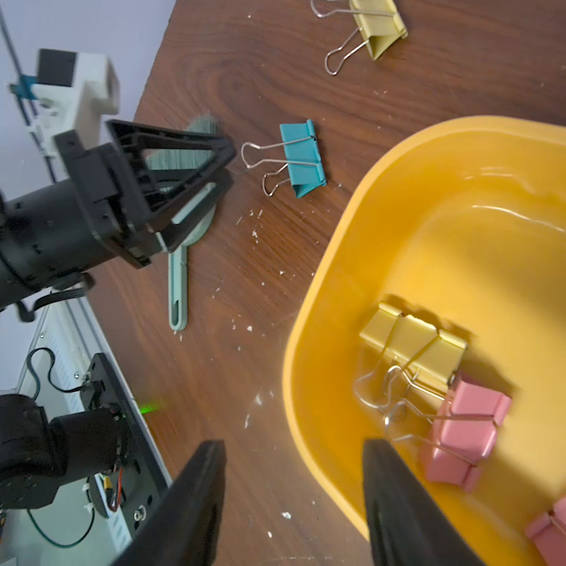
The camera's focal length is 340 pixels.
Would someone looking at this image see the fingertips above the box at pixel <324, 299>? no
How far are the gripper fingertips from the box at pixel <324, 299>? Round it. approx. 9 centimeters
